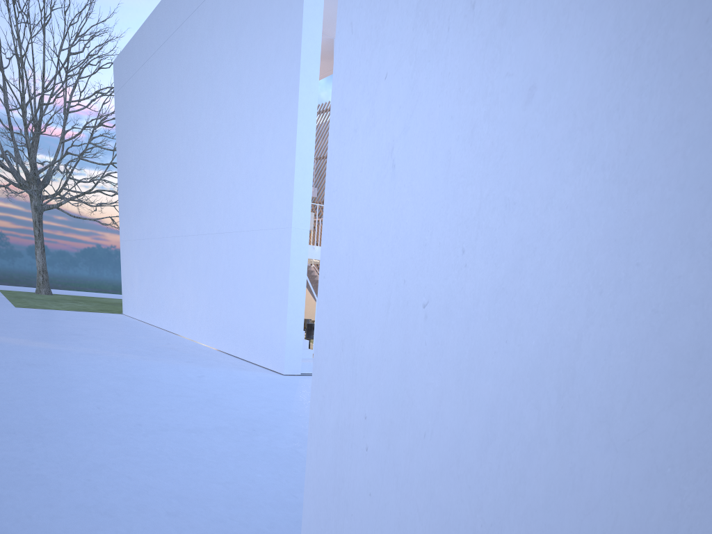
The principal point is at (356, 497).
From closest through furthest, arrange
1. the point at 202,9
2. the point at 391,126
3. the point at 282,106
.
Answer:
the point at 391,126 < the point at 282,106 < the point at 202,9

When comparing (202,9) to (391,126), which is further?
(202,9)

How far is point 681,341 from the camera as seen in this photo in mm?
622

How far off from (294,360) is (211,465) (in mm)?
3312

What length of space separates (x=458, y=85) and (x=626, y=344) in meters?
0.50

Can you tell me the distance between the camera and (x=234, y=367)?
609cm

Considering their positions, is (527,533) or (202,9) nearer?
(527,533)

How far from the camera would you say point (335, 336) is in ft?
3.99

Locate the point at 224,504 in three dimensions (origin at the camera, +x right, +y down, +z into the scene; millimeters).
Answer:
(-539, 30, 2341)

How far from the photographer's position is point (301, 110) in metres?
5.11

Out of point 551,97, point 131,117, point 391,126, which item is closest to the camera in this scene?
point 551,97

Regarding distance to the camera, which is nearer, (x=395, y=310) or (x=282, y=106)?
(x=395, y=310)

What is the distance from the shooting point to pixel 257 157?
586 centimetres

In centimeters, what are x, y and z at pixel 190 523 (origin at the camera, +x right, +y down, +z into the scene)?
(-62, 10, 213)

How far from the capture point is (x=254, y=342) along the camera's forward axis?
6398 millimetres

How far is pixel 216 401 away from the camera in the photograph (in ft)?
14.1

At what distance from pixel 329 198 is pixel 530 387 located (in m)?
0.67

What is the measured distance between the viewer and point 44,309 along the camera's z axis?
1110 cm

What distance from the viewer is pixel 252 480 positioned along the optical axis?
8.71 feet

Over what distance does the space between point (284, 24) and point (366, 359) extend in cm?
569

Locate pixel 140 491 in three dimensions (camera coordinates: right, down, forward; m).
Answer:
(-0.90, -0.02, 2.38)

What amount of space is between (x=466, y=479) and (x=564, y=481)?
19cm

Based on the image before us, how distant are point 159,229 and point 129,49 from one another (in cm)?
318
